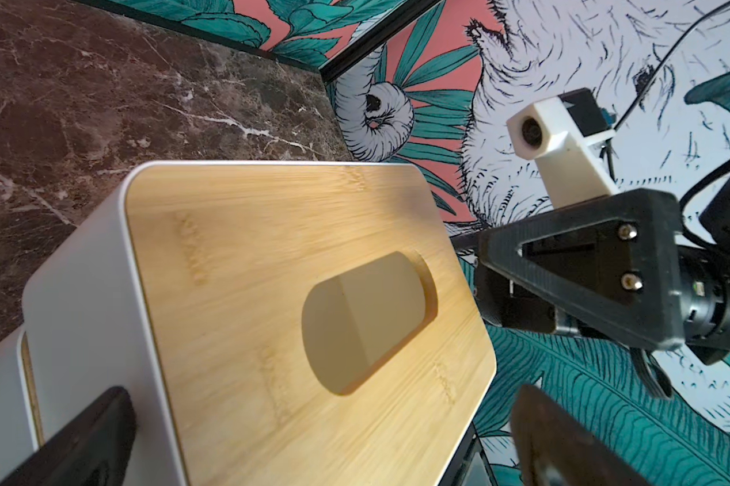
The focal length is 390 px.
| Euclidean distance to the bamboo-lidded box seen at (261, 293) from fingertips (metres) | 0.037 |
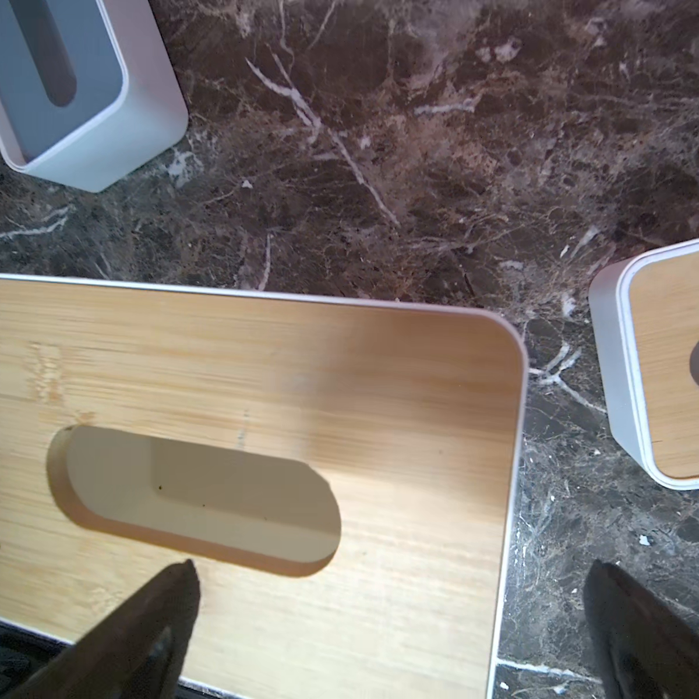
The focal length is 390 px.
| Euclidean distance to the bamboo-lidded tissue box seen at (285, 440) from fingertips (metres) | 0.049 |
